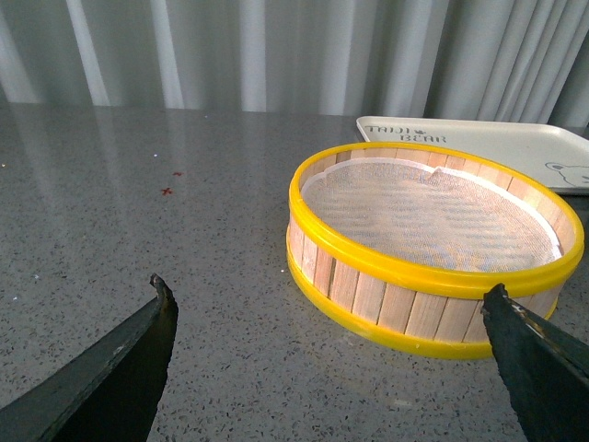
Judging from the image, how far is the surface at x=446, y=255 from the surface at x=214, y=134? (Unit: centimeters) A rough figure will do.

44 centimetres

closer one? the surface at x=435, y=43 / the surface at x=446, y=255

the surface at x=446, y=255

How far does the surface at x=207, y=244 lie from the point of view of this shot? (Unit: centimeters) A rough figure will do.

33 centimetres

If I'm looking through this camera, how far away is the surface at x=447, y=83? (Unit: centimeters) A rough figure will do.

70 centimetres

